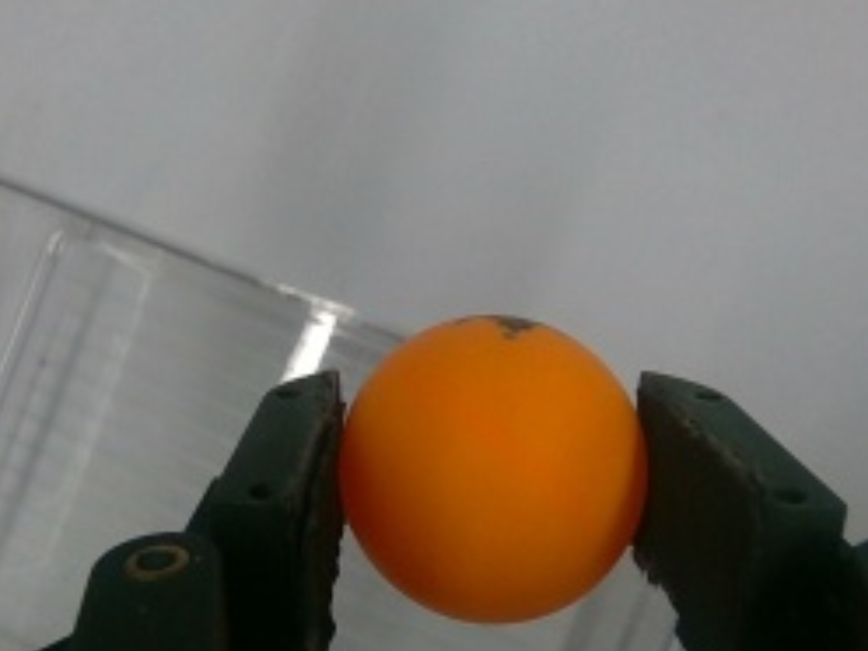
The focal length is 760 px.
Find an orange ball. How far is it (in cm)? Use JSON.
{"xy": [491, 446], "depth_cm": 7.7}
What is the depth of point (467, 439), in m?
0.078
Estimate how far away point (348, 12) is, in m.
0.269
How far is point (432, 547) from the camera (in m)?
0.079
